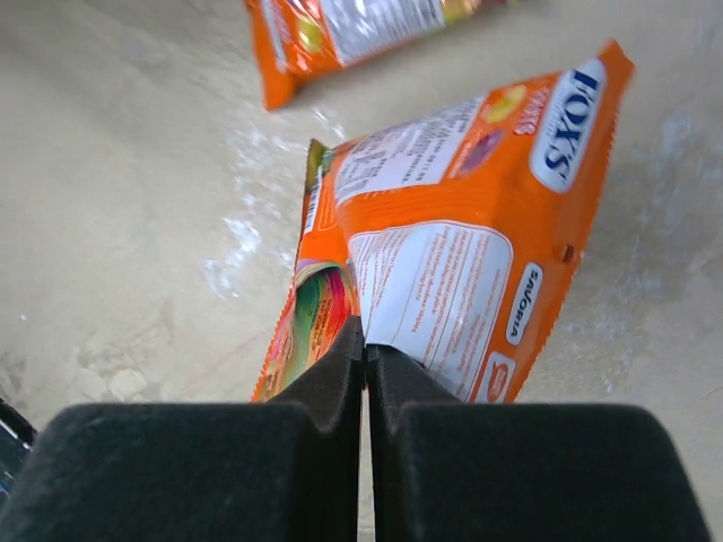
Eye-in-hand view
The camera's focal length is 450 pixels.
Report the depth value at the spot at (652, 87). Roughly is fine. Spell it out.

two hundred seven millimetres

Is the spot at (24, 229) farther from the camera than the spot at (584, 351)?

yes

Going by depth from the camera, is the spot at (146, 182) the nearer one relative to the spot at (697, 52)?

no

Taking 100 millimetres as the threshold, is the spot at (224, 254) beyond it from the camera?

yes

What's the straight distance from the spot at (24, 229) over to the spot at (63, 176)? Roughly is fine. Spell it out.

seventy-two millimetres

What's the camera's distance to the spot at (63, 176)? Roughly is fine. Spell it out.

three hundred fifty-six millimetres

need distance the spot at (697, 52) to the spot at (146, 182)
Roughly is fine. Spell it out.

three hundred forty millimetres

